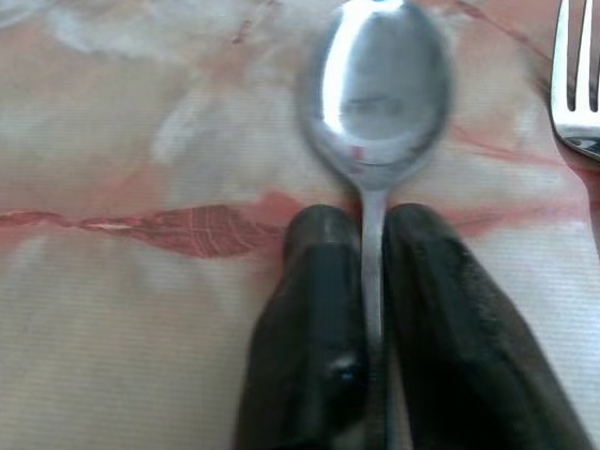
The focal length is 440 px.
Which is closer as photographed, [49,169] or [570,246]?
[570,246]

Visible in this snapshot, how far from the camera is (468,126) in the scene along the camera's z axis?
123 mm

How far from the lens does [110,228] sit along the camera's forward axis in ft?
0.385

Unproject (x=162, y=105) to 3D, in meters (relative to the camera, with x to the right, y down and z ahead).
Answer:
(-0.045, -0.039, 0.138)

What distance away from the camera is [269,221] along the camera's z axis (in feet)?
0.375

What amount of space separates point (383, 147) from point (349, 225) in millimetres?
34

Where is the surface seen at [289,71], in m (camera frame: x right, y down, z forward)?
(-0.003, -0.051, 0.140)

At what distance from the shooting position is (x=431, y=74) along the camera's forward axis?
13.4 cm

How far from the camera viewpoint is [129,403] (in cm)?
9.5

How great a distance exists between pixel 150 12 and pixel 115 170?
0.074 m

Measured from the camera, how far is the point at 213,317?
0.338 feet

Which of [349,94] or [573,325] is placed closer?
[573,325]

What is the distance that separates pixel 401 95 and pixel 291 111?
34 millimetres

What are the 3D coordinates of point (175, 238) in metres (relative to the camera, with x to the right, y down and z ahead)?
(-0.033, 0.004, 0.114)

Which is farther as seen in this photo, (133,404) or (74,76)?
(74,76)

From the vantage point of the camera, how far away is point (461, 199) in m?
0.112

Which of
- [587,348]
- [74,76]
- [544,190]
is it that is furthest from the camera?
[74,76]

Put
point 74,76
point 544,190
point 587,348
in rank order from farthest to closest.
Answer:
point 74,76 → point 544,190 → point 587,348

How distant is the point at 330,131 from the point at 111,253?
0.071 m

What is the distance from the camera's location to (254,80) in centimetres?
14.0

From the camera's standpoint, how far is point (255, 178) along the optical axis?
0.121 metres

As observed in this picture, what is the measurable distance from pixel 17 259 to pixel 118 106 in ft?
0.184
